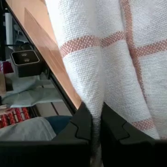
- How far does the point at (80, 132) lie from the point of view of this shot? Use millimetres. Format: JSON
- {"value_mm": 63}
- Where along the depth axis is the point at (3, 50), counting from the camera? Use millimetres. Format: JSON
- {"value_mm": 624}
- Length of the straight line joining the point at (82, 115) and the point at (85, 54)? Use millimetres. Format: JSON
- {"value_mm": 36}
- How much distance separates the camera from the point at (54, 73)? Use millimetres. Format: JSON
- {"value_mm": 257}
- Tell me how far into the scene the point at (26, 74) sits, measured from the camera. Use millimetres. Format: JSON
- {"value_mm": 260}
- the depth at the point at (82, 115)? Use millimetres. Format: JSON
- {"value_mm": 81}
